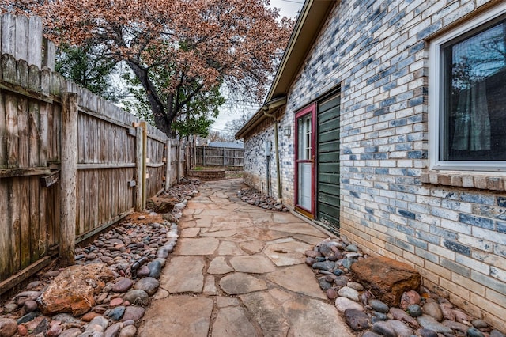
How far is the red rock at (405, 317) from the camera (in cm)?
161.9
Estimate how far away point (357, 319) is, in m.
1.59
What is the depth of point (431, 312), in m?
1.66
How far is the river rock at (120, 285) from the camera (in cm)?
189.7
